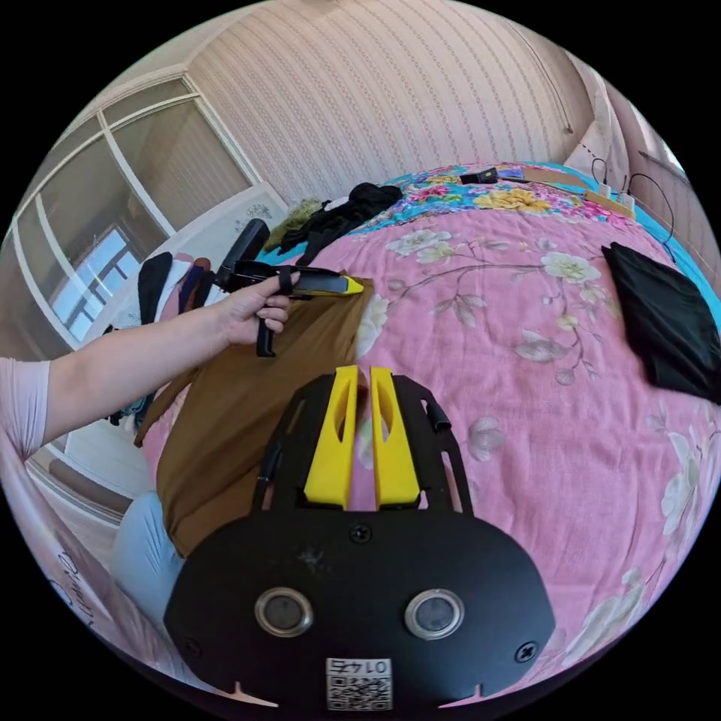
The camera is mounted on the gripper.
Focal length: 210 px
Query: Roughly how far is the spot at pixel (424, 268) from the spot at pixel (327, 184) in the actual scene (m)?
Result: My estimate is 1.612m.
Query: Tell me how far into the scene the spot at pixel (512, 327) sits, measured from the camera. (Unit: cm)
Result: Approximately 17.9cm.
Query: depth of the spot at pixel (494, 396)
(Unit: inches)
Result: 6.0in or so.
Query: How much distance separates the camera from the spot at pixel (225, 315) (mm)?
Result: It's 222mm away.
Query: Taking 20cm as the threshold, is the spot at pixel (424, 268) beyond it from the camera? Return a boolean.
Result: True
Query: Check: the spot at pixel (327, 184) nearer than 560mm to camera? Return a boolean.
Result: False
